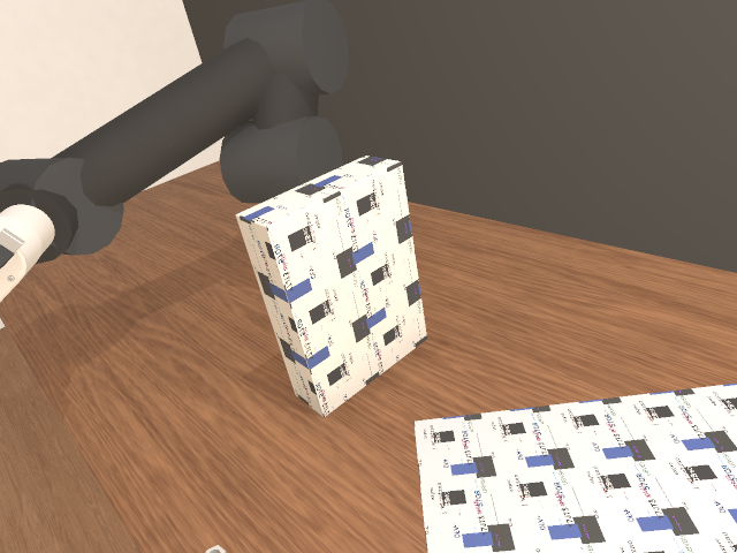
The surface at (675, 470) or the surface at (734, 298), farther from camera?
the surface at (734, 298)

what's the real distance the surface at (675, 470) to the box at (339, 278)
~31.3cm

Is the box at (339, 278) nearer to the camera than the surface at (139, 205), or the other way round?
the box at (339, 278)

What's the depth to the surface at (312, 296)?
~45.7cm

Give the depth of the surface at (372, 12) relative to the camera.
~86.0cm

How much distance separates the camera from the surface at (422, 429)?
~47.9cm

